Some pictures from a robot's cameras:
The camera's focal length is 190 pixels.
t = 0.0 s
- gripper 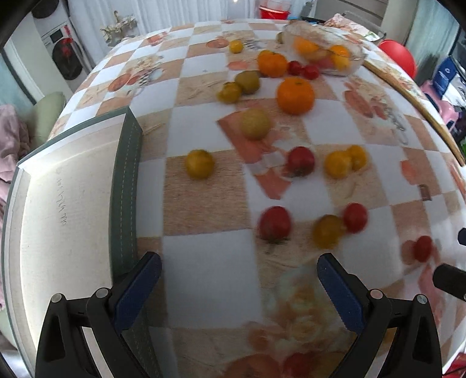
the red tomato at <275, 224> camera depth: 10.8 cm
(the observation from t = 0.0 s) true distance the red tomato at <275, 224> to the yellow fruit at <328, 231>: 3.5 cm
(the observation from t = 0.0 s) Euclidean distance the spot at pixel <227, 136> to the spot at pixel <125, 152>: 8.7 cm
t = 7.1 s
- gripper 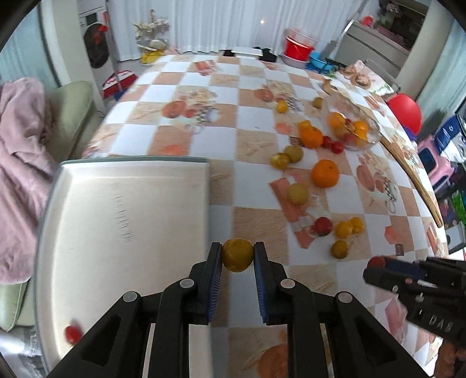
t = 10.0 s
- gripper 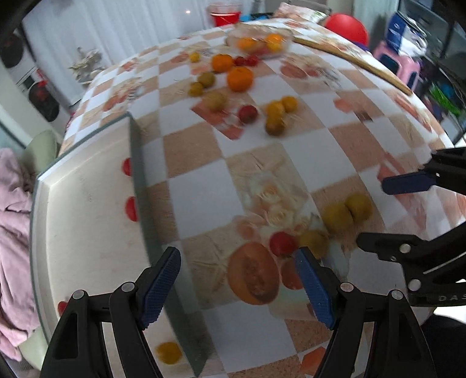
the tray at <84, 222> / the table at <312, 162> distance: 27.1 cm
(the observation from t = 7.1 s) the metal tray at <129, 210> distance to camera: 19.2 cm
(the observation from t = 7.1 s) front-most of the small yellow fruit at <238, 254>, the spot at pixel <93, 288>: the small yellow fruit at <238, 254>
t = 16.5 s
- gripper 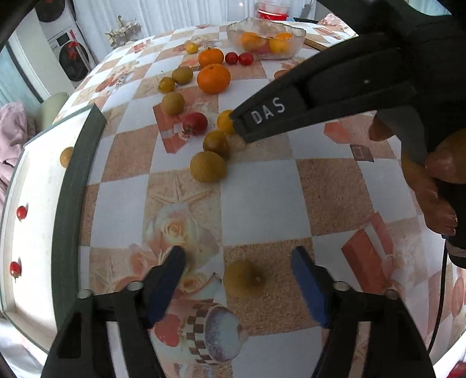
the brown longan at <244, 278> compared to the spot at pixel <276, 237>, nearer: the brown longan at <244, 278>
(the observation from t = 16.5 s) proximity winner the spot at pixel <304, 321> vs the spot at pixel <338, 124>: the spot at pixel <304, 321>
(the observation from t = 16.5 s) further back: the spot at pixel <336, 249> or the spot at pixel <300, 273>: the spot at pixel <336, 249>
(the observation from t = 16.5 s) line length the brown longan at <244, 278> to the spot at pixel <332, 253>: 6.9 cm
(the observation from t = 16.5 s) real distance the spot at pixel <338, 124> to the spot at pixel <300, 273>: 15.8 cm
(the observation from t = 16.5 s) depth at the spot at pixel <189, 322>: 10.3 cm
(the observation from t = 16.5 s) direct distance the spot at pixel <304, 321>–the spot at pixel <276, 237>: 6.6 cm
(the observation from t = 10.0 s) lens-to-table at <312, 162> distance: 18.0 cm
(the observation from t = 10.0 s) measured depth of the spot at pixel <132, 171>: 15.8 cm
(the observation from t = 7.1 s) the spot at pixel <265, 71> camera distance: 40.8 cm
